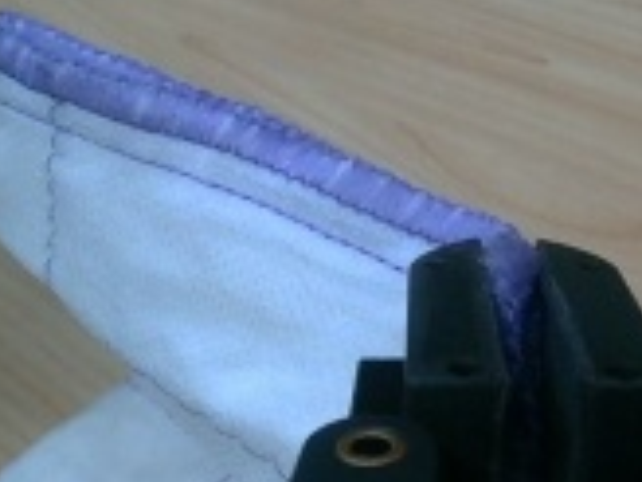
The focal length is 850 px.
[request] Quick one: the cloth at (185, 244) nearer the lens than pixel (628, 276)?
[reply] yes
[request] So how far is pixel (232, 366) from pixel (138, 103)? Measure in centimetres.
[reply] 3.6
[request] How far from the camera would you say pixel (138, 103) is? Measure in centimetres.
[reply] 11.4
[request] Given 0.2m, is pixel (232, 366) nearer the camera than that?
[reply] yes
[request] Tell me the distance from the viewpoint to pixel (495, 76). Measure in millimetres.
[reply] 313
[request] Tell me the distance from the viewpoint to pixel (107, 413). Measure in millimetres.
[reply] 233
